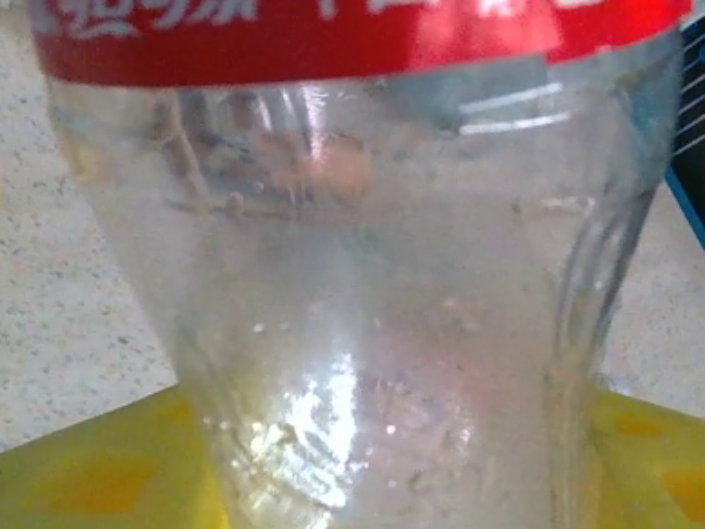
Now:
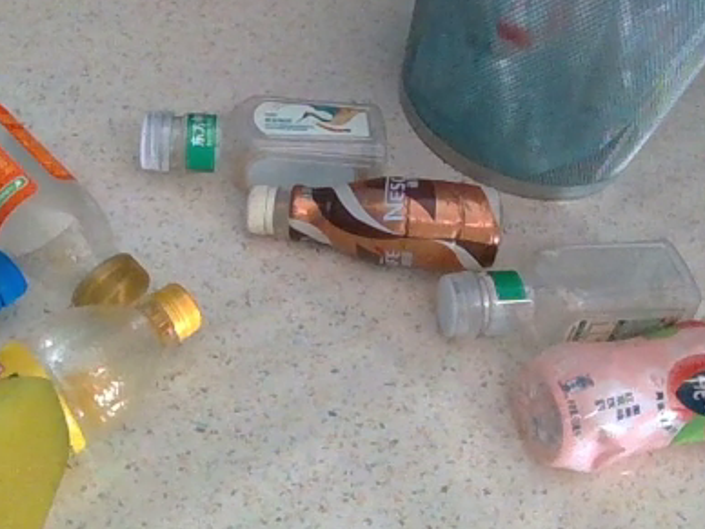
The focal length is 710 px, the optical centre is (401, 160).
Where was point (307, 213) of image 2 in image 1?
hidden
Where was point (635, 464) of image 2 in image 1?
hidden
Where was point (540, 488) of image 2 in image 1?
hidden
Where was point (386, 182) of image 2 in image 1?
hidden
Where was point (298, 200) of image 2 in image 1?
hidden
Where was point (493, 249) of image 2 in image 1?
hidden
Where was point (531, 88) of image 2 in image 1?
hidden
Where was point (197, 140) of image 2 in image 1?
out of view
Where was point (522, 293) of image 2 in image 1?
hidden
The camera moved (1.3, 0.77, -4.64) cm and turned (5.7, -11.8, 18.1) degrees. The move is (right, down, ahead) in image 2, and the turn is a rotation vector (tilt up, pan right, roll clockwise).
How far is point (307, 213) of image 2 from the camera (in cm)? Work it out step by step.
Same point in image 1: hidden, so can't triangulate
Depth ~ 45.5 cm
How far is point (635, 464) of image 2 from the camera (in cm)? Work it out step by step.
Same point in image 1: hidden, so can't triangulate
Depth ~ 42.2 cm
